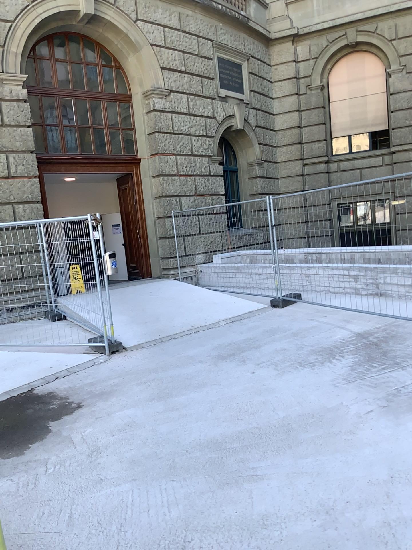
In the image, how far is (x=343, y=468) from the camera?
290 centimetres

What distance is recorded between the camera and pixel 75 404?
4598 millimetres

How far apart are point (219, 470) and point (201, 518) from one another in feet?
1.62

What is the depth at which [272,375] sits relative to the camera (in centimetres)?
476

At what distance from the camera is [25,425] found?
4.25 metres

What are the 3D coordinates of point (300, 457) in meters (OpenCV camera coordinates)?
(0.65, 1.27, 3.09)

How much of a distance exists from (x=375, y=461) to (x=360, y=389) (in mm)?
1224

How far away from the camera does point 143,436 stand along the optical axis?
3.72 m

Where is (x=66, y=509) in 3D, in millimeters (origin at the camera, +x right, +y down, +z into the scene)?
(-861, 1492, 2836)

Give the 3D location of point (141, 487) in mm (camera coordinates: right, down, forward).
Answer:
(-412, 1417, 2959)

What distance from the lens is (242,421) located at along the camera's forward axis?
12.4 ft

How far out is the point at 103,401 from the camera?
15.1 ft

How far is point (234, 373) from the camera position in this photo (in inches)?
196

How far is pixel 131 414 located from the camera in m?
4.19
